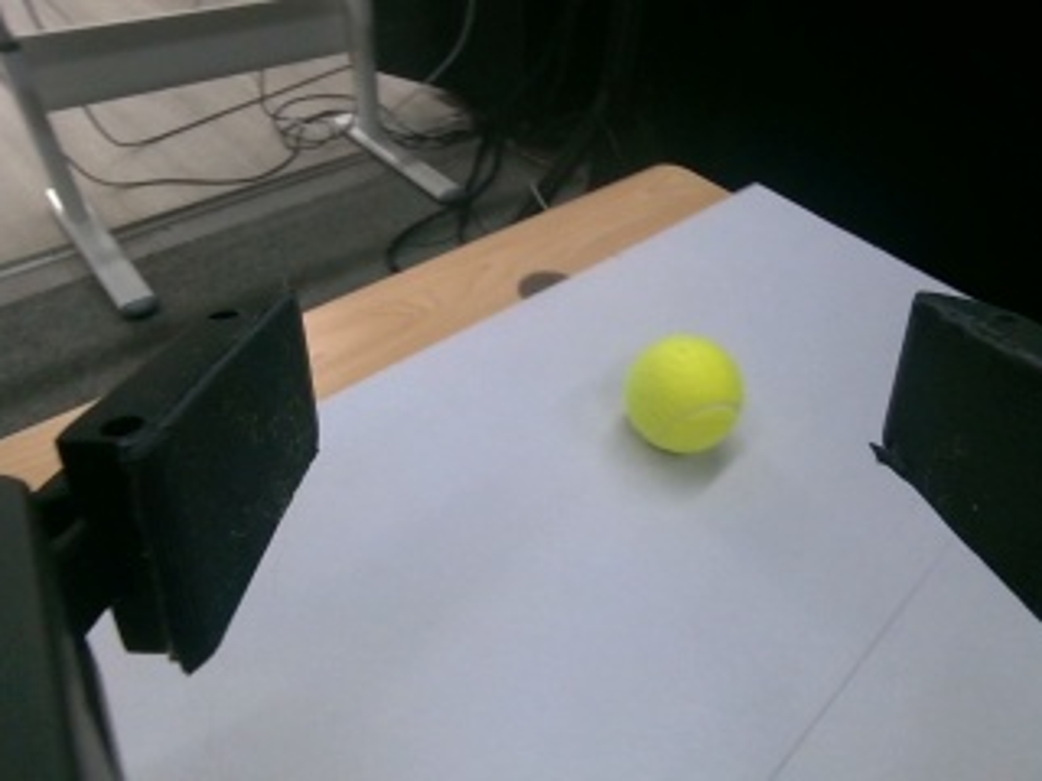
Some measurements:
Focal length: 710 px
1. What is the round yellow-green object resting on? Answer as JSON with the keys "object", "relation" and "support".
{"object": "tennis ball", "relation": "on", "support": "white sheet"}
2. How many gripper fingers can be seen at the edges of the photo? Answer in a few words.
Two gripper fingers
3. Determine the physical width of the ball near (x=685, y=392).
65 mm
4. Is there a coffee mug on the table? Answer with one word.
No
